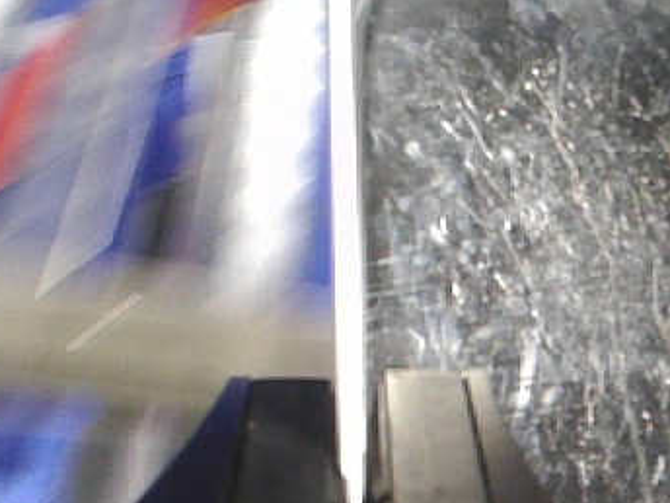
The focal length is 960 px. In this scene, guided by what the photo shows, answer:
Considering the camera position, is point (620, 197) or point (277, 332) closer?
point (620, 197)

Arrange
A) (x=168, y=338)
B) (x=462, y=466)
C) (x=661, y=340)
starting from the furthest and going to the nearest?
1. (x=168, y=338)
2. (x=661, y=340)
3. (x=462, y=466)

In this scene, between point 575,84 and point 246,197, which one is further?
point 246,197

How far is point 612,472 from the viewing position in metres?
0.17

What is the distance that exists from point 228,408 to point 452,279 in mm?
71

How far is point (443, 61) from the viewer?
0.609 ft

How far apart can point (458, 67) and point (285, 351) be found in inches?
8.27

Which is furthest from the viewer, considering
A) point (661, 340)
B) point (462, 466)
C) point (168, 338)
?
point (168, 338)

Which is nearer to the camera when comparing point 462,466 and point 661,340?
point 462,466

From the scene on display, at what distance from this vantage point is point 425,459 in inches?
3.84

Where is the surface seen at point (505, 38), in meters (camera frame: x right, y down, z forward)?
(0.033, -0.041, 0.184)

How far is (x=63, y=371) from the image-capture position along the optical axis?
37.5cm

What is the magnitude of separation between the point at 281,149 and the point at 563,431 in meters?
0.35

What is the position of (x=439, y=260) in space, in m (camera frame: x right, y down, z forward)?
(0.018, 0.001, 0.172)

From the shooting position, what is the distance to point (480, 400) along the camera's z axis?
0.349 ft

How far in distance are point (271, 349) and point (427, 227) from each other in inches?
8.28

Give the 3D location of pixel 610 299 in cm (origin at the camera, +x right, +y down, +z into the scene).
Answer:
(4.7, 0.8, 16.8)

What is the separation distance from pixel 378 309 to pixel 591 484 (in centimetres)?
4.6

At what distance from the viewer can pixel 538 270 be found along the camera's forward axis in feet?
0.56

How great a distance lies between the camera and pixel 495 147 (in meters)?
0.18

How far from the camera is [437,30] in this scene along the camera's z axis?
18.9cm

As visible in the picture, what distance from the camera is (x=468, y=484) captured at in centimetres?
9.4

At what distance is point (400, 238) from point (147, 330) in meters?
0.22
